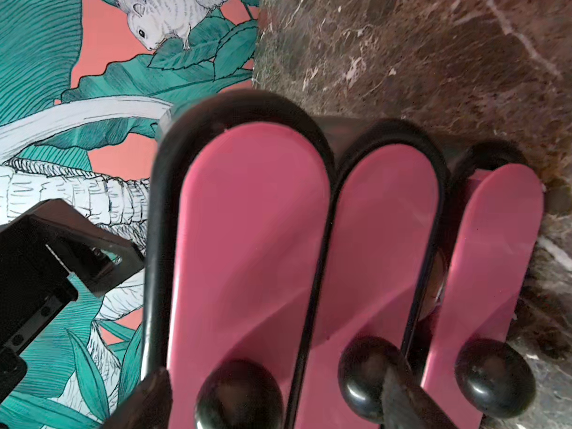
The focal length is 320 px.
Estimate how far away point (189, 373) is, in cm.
11.1
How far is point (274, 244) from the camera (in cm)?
10.8
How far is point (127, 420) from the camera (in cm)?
7.1
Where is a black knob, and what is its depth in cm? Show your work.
Location: (238, 413)
Endpoints: (195, 410), (281, 422)
Span in pixels = sqrt((281 - 195)^2 + (422 - 410)^2) = 87 px
Real span ≈ 2.9 cm
Depth = focal length * real span / span in pixels = 320 * 2.9 / 87 = 10.7 cm
